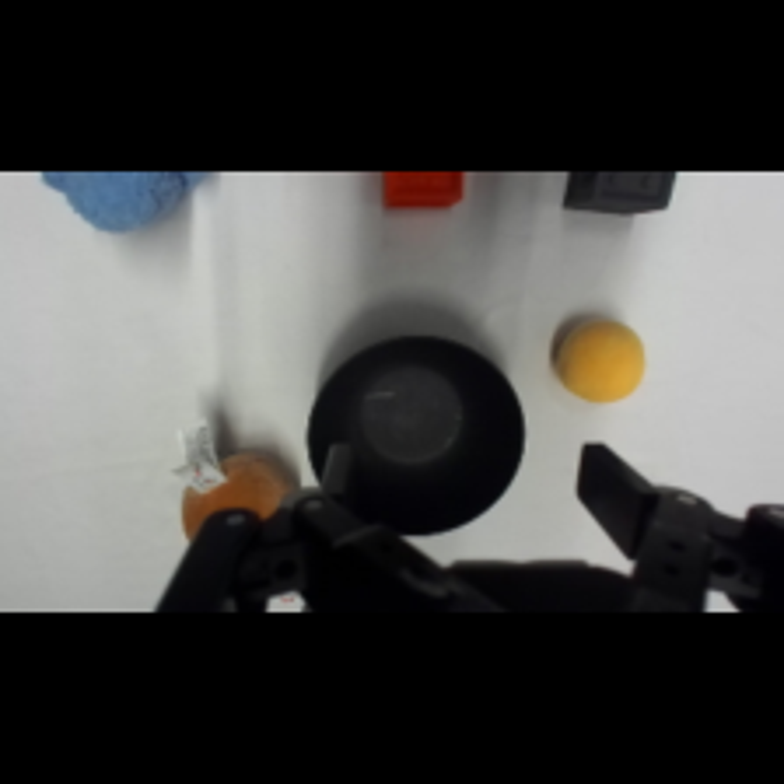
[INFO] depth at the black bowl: 39.1cm
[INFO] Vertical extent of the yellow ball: 5.2cm
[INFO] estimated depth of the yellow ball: 33.0cm
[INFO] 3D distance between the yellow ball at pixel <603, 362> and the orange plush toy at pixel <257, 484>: 29.8cm
